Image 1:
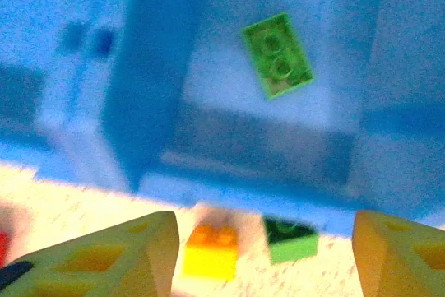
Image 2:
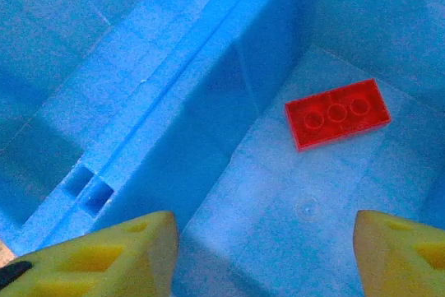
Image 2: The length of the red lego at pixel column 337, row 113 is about 0.065 m.
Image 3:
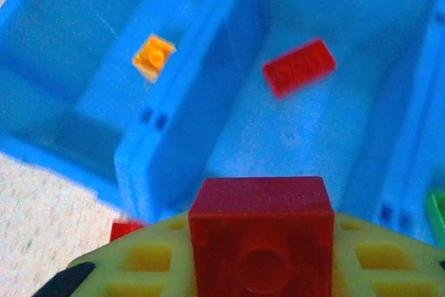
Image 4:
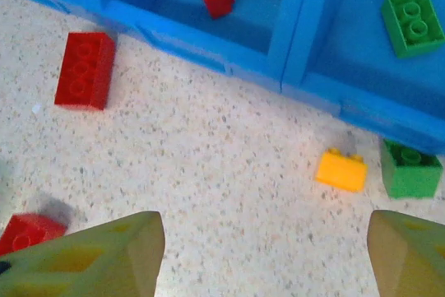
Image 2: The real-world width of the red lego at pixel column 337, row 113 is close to 0.033 m.
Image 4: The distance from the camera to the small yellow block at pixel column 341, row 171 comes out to 0.217 m.
